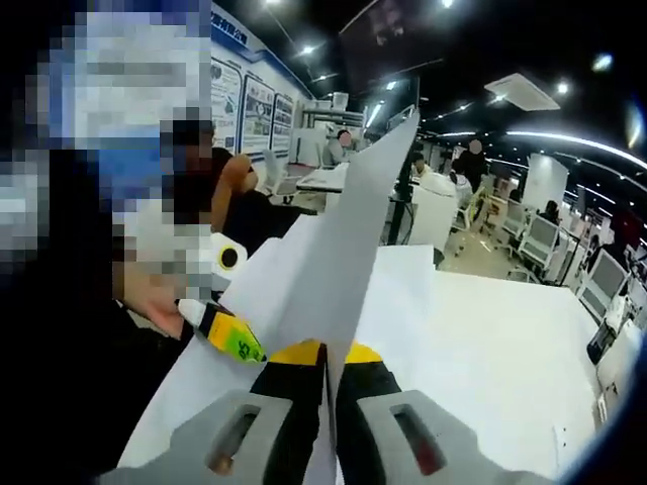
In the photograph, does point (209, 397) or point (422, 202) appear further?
point (422, 202)

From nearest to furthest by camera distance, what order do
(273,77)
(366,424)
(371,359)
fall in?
(366,424) < (371,359) < (273,77)

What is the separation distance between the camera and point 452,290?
0.397 meters

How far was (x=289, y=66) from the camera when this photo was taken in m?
2.740

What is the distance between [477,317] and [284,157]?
13.507 ft

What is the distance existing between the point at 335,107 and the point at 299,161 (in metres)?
1.519

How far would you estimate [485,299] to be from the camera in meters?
0.368

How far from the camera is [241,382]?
0.191 m

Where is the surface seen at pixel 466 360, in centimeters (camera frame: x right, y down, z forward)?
(21.4, 17.4, 23.3)

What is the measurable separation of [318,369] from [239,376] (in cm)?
18.4

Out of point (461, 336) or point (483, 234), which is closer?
point (461, 336)

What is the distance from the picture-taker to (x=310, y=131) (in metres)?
3.816

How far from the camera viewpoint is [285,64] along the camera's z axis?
2.637 m

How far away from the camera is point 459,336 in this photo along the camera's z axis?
27.7cm

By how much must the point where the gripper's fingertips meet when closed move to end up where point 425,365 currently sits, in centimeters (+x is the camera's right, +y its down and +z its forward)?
(12.6, 10.9, 10.6)

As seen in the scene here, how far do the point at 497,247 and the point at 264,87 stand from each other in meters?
4.577

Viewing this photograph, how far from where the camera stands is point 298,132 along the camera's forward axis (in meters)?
3.883

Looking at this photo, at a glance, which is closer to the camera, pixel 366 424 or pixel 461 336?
pixel 366 424

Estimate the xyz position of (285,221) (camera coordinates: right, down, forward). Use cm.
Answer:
(-22.0, -13.1, 117.9)

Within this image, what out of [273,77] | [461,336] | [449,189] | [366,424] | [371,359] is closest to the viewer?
[366,424]

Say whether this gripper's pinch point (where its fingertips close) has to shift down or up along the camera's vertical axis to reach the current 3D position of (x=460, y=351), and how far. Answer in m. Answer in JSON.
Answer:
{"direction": "down", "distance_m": 0.109}

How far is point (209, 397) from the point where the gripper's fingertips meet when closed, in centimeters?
18.2

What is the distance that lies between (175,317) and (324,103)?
499.9cm

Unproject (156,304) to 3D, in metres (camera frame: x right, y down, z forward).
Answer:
(-0.191, 0.068, 0.178)

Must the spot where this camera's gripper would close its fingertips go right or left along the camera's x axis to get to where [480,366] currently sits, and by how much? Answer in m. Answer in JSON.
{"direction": "right", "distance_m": 0.226}

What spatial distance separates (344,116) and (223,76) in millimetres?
3073

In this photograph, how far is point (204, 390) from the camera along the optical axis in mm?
170
